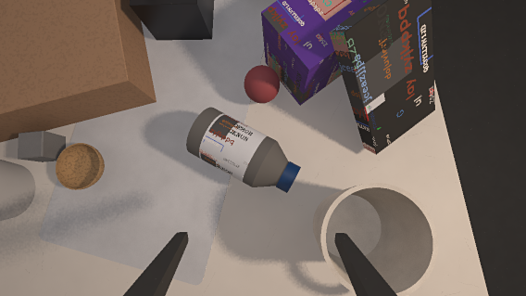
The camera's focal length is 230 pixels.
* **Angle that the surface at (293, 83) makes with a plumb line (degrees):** 0
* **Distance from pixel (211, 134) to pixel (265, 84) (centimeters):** 8
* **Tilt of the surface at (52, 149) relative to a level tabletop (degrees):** 90
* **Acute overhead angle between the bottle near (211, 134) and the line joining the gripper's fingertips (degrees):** 28
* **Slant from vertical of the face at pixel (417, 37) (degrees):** 46
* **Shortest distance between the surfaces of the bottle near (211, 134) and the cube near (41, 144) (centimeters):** 16
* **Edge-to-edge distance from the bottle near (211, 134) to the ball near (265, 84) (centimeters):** 3
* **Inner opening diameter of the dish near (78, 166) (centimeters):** 5
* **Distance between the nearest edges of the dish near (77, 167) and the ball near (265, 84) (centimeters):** 18
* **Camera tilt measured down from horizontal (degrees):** 78
